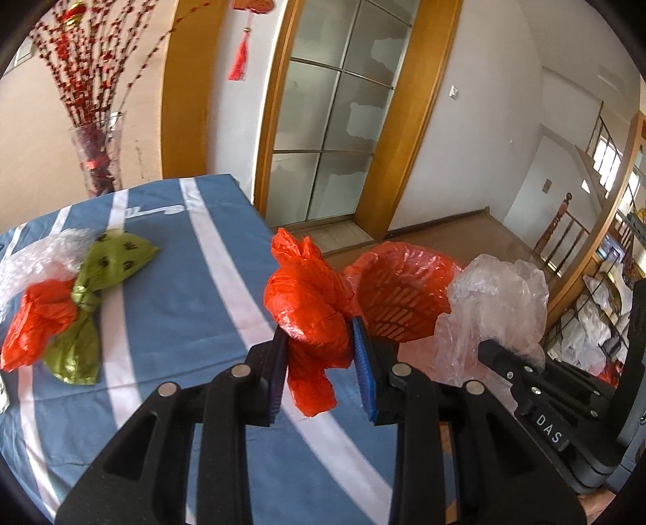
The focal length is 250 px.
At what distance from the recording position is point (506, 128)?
1.92m

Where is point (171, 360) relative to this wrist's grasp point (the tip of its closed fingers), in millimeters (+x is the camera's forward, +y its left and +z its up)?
(35, 123, -44)

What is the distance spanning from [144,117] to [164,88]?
108mm

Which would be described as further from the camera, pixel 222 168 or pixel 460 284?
pixel 222 168

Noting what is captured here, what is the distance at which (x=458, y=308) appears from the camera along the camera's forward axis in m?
0.17

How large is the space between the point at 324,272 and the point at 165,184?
1.331 ft

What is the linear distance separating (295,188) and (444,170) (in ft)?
4.00

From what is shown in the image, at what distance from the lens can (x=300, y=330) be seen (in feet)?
0.33

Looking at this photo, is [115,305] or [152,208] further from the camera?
[152,208]

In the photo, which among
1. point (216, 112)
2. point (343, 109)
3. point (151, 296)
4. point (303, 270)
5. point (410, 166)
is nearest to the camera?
point (303, 270)

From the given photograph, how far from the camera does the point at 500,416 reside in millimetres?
46

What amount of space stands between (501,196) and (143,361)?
462.6cm

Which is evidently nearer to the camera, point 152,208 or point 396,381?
point 396,381

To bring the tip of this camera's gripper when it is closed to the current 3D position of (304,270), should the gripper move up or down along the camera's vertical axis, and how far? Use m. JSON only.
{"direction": "up", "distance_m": 0.032}

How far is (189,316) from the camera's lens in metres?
0.20

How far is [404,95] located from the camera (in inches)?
48.65

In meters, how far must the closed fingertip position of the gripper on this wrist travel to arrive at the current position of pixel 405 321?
0.39

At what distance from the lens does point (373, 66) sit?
1.10 meters

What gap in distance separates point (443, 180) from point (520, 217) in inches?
137.51

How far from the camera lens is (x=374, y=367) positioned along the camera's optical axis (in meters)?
0.08

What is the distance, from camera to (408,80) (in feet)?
3.83

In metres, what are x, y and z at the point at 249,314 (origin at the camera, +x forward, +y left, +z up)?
(0.222, 0.067, -0.047)

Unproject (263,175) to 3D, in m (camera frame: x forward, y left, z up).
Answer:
(0.912, 0.226, 0.346)

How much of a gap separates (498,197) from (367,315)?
4.11 m

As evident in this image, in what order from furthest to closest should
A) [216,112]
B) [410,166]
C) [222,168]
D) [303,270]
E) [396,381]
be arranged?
[410,166] > [222,168] > [216,112] > [303,270] > [396,381]

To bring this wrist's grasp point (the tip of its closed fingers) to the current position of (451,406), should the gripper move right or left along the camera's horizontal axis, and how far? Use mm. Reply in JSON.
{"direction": "right", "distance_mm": 41}

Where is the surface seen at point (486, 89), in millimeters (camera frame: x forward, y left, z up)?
(1322, -1373, 1448)
